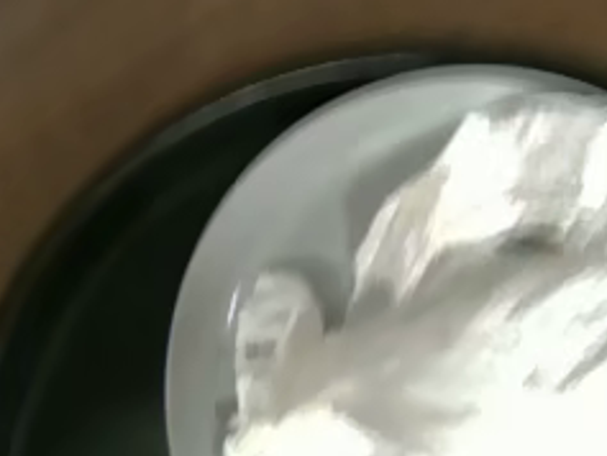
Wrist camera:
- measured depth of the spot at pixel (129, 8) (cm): 34
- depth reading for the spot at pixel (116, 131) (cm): 33
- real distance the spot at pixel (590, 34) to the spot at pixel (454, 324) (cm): 10
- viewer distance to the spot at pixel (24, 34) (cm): 36
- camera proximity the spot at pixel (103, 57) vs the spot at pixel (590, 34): spot at pixel (590, 34)
